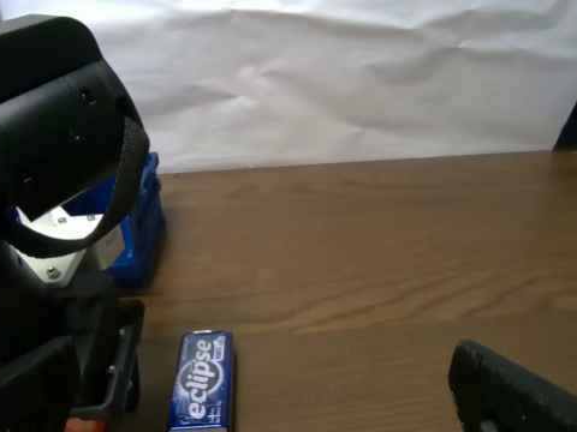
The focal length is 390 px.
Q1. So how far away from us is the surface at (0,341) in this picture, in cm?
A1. approx. 15.6 cm

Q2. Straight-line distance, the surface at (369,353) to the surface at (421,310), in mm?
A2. approx. 71 mm

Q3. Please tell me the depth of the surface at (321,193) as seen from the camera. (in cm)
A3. approx. 54.4 cm

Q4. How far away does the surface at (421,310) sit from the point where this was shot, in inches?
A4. approx. 13.7 in

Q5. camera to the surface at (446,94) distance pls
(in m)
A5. approx. 0.598 m

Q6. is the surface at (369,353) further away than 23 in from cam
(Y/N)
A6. N

